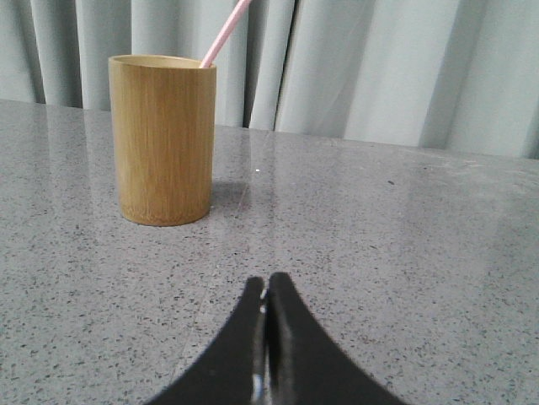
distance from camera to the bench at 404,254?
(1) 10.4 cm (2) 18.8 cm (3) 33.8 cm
3

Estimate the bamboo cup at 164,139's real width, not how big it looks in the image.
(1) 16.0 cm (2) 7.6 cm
2

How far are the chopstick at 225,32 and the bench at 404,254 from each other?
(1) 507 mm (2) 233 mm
2

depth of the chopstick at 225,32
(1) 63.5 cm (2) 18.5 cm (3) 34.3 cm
3

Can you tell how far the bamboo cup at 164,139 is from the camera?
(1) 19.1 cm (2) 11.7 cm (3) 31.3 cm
3

